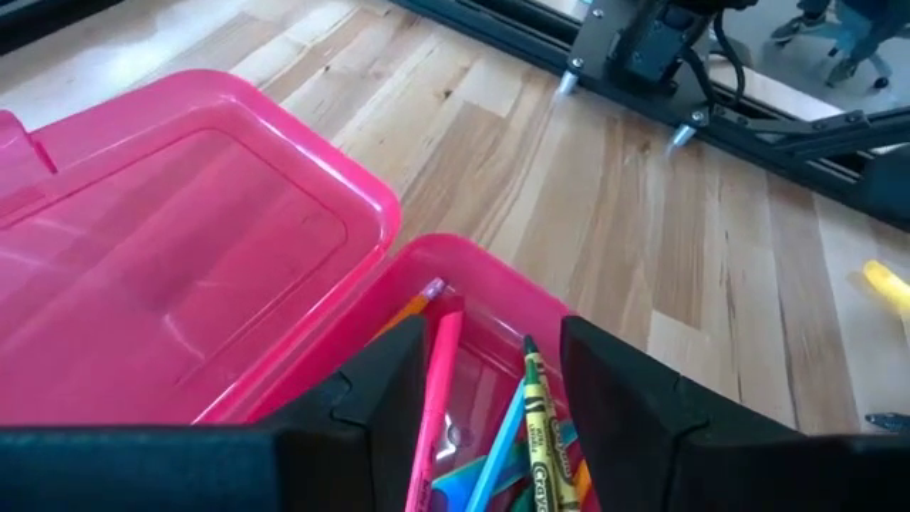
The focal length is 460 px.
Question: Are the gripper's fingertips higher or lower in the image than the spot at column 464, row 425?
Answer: In the image, the gripper's fingertips appear higher than the spot at column 464, row 425.

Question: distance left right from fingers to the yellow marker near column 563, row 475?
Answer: Measured left/right from the fingertips, the yellow marker near column 563, row 475 sits 1.3 inches to the right.

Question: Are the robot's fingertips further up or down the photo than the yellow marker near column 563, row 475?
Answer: In the photo, the robot's fingertips appear further up.

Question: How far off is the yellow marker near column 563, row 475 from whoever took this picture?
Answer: Seen from the camera, the yellow marker near column 563, row 475 lies at a depth of 7.5 inches.

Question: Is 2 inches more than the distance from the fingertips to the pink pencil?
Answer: no

